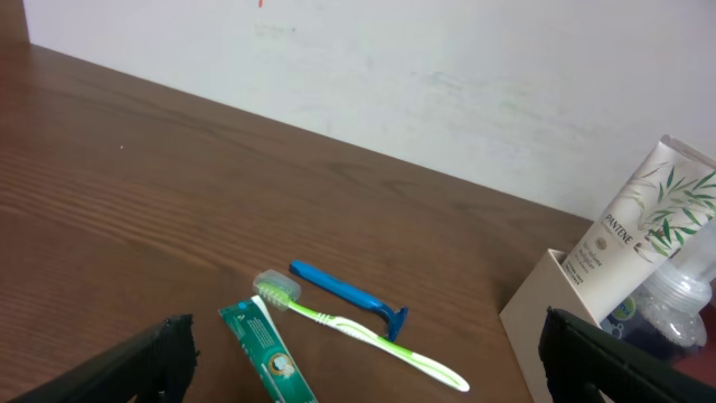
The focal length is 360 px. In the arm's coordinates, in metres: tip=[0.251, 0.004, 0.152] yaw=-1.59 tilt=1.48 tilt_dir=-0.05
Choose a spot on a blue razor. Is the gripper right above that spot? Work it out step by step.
Blue razor: at (348, 293)
Where the gripper would land: below the image
Gap right in the image ≈ 0.040 m
Gap up in the image ≈ 0.166 m
Image right, in the arm's axes = (cos(yaw), sin(yaw)) = (cos(-1.59), sin(-1.59)) = (-0.019, -1.000)
Image up, in the arm's axes = (-sin(yaw), cos(yaw)) = (1.000, -0.019)
Move = gap right × image right + gap up × image up = 0.040 × (-0.019, -1.000) + 0.166 × (1.000, -0.019) = (0.165, -0.043) m
New position = tip + move = (0.251, 0.004) + (0.165, -0.043) = (0.416, -0.039) m
Length of the move = √(0.165² + (-0.043)²) = 0.171 m
Lined up (within 0.02 m)? 0.171 ≥ 0.02, so no
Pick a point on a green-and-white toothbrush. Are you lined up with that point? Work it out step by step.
Green-and-white toothbrush: at (358, 329)
Where the gripper would land: below the image
Gap right in the image ≈ 0.050 m
Gap up in the image ≈ 0.132 m
Image right, in the arm's axes = (cos(yaw), sin(yaw)) = (cos(-1.59), sin(-1.59)) = (-0.019, -1.000)
Image up, in the arm's axes = (-sin(yaw), cos(yaw)) = (1.000, -0.019)
Move = gap right × image right + gap up × image up = 0.050 × (-0.019, -1.000) + 0.132 × (1.000, -0.019) = (0.131, -0.053) m
New position = tip + move = (0.251, 0.004) + (0.131, -0.053) = (0.382, -0.049) m
Length of the move = √(0.131² + (-0.053)²) = 0.141 m
Lined up (within 0.02 m)? 0.141 ≥ 0.02, so no
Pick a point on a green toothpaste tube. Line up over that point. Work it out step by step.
Green toothpaste tube: at (266, 353)
Where the gripper would land: below the image
Gap right in the image ≈ -0.017 m
Gap up in the image ≈ 0.093 m
Image right, in the arm's axes = (cos(yaw), sin(yaw)) = (cos(-1.59), sin(-1.59)) = (-0.019, -1.000)
Image up, in the arm's axes = (-sin(yaw), cos(yaw)) = (1.000, -0.019)
Move = gap right × image right + gap up × image up = -0.017 × (-0.019, -1.000) + 0.093 × (1.000, -0.019) = (0.093, 0.015) m
New position = tip + move = (0.251, 0.004) + (0.093, 0.015) = (0.344, 0.019) m
Length of the move = √(0.093² + 0.015²) = 0.094 m
Lined up already (within 0.02 m)? 0.094 ≥ 0.02, so no
